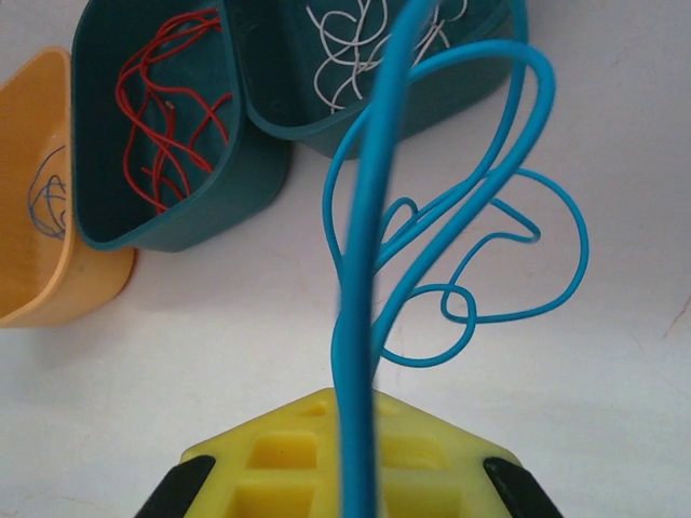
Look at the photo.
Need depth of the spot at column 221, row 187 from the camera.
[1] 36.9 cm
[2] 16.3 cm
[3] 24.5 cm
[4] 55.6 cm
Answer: 3
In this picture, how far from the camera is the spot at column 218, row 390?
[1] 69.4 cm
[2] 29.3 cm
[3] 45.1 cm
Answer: 2
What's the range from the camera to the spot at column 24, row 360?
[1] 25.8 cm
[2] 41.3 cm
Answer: 2
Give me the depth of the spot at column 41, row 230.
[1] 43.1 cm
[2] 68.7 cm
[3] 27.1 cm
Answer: 1
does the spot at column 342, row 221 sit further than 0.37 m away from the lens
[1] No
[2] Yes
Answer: 1
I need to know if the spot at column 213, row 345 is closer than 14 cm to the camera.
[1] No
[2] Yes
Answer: 1
